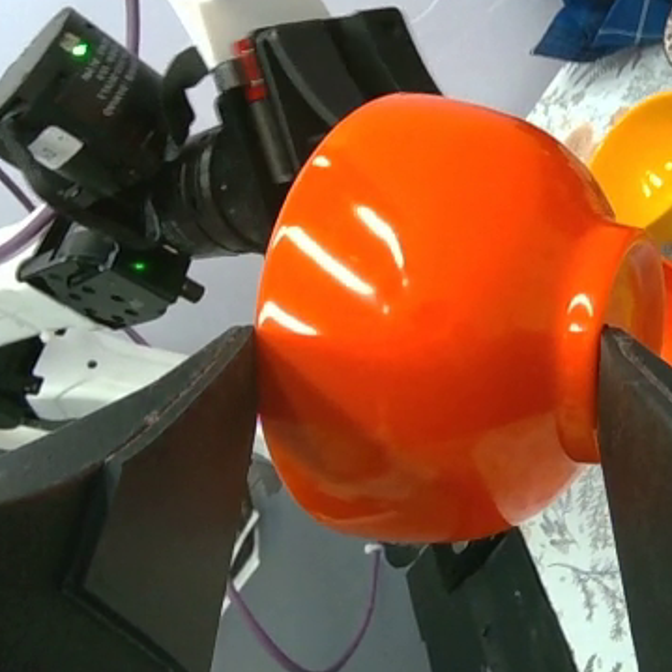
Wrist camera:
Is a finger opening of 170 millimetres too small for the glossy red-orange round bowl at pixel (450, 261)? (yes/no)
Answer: No.
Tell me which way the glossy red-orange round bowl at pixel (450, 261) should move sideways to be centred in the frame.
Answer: Left.
